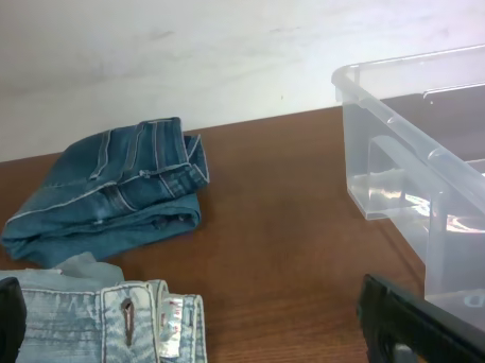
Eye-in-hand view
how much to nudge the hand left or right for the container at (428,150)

right by 13.8 centimetres

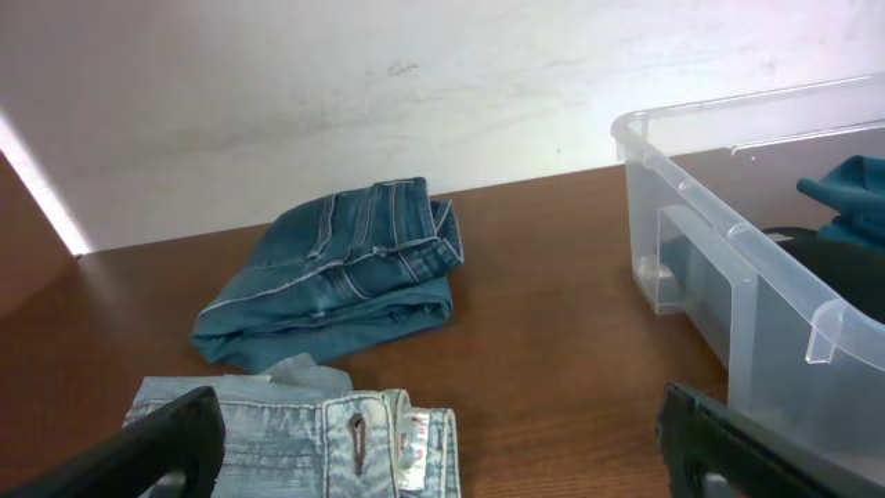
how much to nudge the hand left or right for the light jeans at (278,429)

left by 9.3 centimetres

